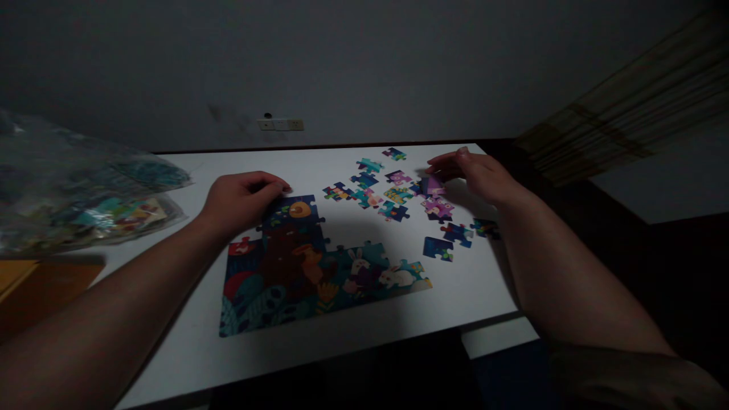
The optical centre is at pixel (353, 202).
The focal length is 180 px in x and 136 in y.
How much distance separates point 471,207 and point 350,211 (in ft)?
0.763

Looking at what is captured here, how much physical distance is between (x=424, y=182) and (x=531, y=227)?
0.579 ft

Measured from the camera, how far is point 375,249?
0.893 feet

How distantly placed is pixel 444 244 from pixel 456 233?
38mm

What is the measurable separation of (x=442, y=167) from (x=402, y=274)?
26.4 cm

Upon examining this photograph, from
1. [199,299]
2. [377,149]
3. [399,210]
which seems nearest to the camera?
[199,299]

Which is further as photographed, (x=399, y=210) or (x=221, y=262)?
(x=399, y=210)

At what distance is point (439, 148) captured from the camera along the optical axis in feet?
1.557

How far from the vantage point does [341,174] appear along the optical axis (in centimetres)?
36.0

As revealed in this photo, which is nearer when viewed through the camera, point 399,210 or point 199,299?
point 199,299

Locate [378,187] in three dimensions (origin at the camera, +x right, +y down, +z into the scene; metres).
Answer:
(0.050, -0.039, 0.349)

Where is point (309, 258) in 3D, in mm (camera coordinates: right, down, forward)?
(-63, 108, 255)

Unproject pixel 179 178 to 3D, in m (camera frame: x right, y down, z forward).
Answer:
(-0.299, -0.054, 0.301)

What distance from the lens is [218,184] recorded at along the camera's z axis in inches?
8.91

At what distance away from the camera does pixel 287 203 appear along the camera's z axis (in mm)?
308

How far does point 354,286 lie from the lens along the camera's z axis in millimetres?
238

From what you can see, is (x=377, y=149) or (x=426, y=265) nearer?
(x=426, y=265)

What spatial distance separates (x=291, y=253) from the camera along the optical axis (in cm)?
25.7

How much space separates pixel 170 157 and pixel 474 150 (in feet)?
2.287

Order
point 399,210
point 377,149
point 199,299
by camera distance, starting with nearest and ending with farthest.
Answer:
point 199,299 → point 399,210 → point 377,149

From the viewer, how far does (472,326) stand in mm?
446

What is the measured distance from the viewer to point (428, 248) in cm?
28.1

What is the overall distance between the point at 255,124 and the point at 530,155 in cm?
191.9
